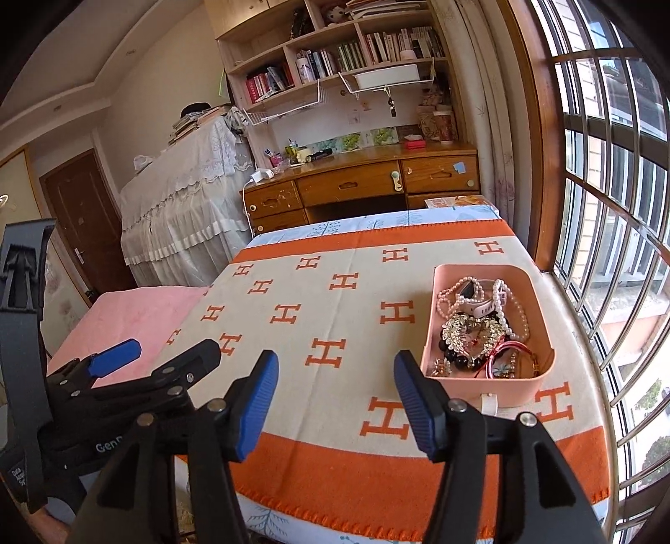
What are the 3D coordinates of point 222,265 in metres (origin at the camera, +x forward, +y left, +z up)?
(1.484, 0.702, 0.145)

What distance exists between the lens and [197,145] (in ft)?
4.065

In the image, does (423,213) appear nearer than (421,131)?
Yes

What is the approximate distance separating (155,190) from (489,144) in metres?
2.074

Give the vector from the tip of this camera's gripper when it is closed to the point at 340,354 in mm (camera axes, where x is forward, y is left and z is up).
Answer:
(178, -4, -44)

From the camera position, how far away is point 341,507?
0.160 m

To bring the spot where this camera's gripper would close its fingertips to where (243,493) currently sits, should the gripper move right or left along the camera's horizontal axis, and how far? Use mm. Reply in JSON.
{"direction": "left", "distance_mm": 94}

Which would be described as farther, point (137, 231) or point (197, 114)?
point (137, 231)

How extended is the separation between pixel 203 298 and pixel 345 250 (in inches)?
13.15

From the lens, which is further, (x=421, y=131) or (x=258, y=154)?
(x=258, y=154)

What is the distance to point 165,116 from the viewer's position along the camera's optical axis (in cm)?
134.8

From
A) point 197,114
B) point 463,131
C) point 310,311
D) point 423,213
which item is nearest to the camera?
point 310,311

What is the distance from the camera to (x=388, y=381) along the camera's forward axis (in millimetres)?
258

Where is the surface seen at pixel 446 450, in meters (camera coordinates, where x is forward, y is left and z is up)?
(0.061, -0.033, -0.049)

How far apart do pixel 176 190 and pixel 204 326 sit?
1.399m

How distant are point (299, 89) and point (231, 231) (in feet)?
2.917

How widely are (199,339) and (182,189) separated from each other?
138.4 centimetres

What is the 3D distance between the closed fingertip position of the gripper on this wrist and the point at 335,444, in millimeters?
142

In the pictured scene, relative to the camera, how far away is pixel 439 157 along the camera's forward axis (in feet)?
2.936

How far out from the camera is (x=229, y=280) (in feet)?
1.817

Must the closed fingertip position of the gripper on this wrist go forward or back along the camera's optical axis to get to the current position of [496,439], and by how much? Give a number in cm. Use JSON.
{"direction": "back", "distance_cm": 7.0}

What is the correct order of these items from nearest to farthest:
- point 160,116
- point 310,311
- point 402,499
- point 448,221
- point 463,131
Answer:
point 402,499, point 310,311, point 448,221, point 463,131, point 160,116

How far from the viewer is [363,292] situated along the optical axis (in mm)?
393

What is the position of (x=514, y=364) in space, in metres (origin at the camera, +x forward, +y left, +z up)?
(0.212, -0.187, -0.079)

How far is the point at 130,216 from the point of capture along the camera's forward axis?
5.379 feet

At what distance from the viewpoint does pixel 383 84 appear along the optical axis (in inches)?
36.27

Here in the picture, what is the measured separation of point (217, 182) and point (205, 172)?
109 millimetres
